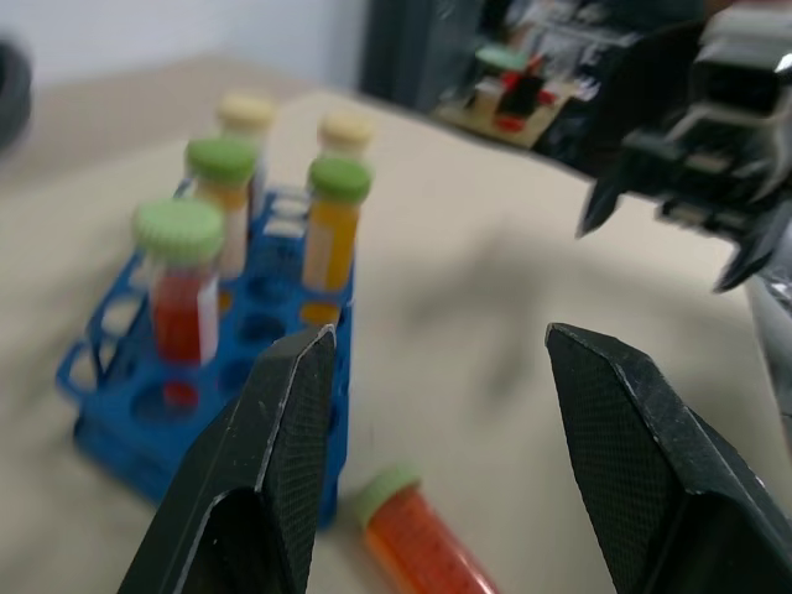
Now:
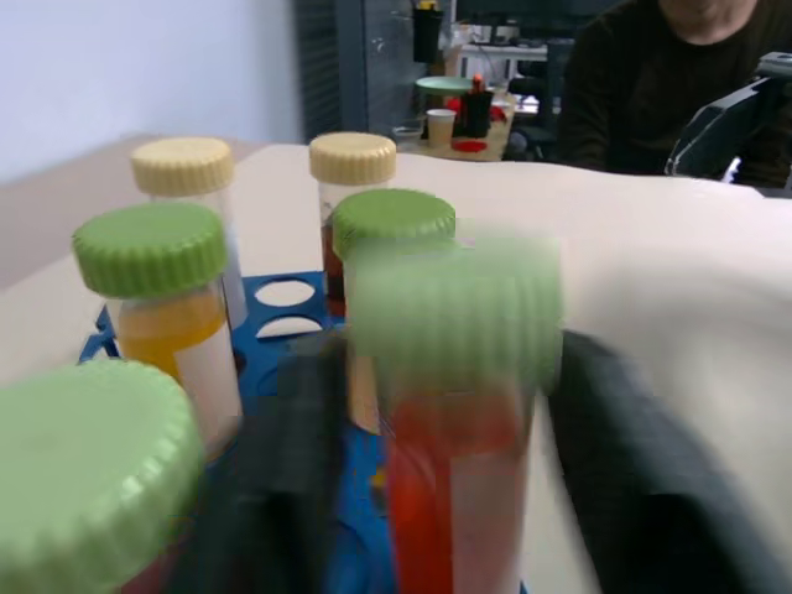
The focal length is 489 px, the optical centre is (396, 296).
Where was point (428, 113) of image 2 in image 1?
[477, 86]
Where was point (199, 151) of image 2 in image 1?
[253, 109]
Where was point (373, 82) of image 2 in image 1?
[431, 46]
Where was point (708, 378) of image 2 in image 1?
hidden
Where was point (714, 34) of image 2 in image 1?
hidden
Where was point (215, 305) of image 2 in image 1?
[241, 200]
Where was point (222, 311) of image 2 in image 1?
[244, 204]
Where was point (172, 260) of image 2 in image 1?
[225, 172]
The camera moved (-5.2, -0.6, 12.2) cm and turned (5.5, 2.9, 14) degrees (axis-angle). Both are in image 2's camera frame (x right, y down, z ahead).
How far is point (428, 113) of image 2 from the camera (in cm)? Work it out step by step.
In image 1: (477, 86)
Lens distortion: small
Without the rotation = (477, 86) rotated by (-5.5, -2.9, -14) degrees = (404, 130)
Parallax in x = 404 − 428 = -24 px
Pixels from centre = 404 − 396 = 8 px
Depth = (focal length × move right − pixels from centre × move ahead) ÷ parallax = (489 × (-5.2) − 8 × 12.2) ÷ (-24) = (-2542.8 − 97.6) ÷ (-24) = -2640.4 ÷ (-24) = 110.0 cm
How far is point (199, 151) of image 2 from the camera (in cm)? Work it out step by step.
In image 1: (253, 109)
Lens distortion: small
Without the rotation = (253, 109) rotated by (-5.5, -2.9, -14) degrees = (195, 200)
Parallax in y = 200 − 151 = 49 px
Pixels from centre = 200 − 296 = -96 px
Depth = (focal length × move down − pixels from centre × move ahead) ÷ parallax = (489 × (-0.6) − (-96) × 12.2) ÷ 49 = (-293.4 − (-1171.2)) ÷ 49 = 877.8 ÷ 49 = 17.9 cm
